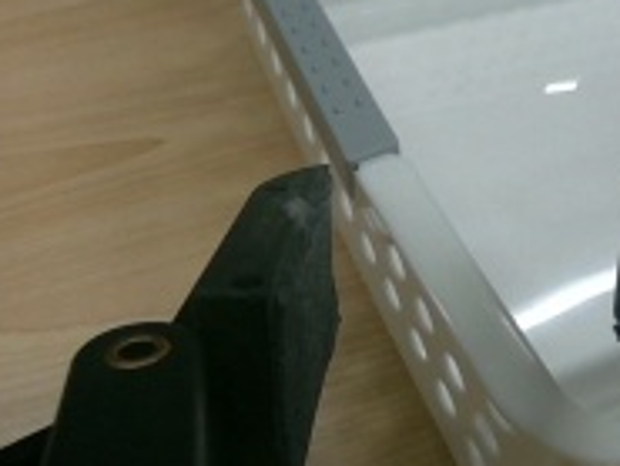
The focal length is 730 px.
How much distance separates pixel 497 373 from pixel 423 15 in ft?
0.69

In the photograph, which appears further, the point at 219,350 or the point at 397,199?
the point at 397,199

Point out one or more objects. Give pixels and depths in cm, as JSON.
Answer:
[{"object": "rounded rim there", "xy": [464, 306], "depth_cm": 10.9}]

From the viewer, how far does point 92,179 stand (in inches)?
9.22

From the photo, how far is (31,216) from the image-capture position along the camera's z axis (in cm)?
22.6

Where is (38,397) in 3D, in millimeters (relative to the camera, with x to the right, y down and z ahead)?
(-67, 41, 195)

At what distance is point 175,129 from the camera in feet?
0.81

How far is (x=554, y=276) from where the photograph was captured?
0.703ft

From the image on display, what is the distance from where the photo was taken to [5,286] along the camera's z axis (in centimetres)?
21.3

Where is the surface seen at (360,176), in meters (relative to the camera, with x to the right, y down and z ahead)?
(0.010, -0.010, 0.133)

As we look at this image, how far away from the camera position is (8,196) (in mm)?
230

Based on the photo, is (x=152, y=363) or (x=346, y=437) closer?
(x=152, y=363)

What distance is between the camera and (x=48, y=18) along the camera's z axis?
27.5cm

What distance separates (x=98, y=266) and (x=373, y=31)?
0.434 feet

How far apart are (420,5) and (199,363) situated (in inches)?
9.55

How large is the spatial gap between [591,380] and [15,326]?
6.15 inches

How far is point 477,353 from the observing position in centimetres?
10.2

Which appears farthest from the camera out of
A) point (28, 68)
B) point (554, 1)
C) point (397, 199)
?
point (554, 1)
